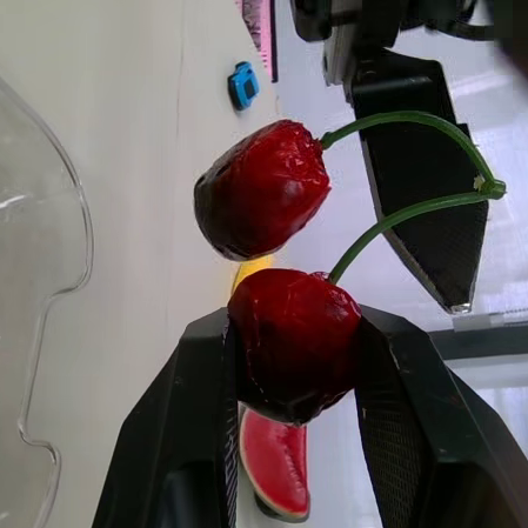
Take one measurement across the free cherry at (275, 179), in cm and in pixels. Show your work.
Real size ~ 3.0 cm
Edges: (207, 240), (319, 141)
Apparent size = sqrt((319 - 207)**2 + (240 - 141)**2) = 149 px
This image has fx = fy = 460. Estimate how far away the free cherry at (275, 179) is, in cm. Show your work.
Depth = focal length * real size / apparent size = 460 * 3.0 / 149 = 9.3 cm
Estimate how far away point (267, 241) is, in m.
0.089
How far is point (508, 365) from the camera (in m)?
0.756
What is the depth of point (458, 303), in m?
0.117
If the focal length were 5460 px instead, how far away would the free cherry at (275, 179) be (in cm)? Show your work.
Depth = focal length * real size / apparent size = 5460 * 3.0 / 149 = 109.9 cm
